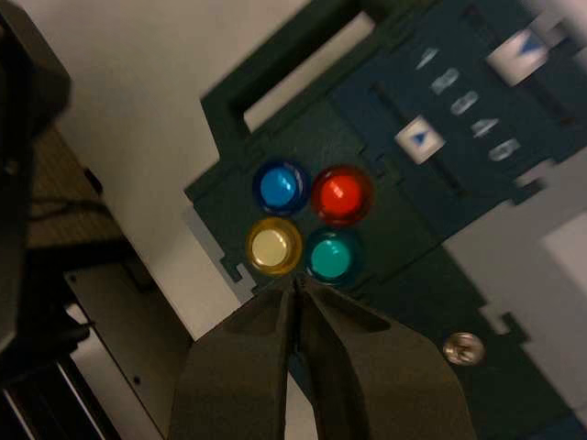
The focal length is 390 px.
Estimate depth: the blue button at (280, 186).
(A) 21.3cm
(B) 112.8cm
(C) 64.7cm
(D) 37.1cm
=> A
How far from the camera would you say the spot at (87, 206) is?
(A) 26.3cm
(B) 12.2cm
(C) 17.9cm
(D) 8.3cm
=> A
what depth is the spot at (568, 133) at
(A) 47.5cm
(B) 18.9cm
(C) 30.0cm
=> B
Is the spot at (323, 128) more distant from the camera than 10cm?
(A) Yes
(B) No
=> A
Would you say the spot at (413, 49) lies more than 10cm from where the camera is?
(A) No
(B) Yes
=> B
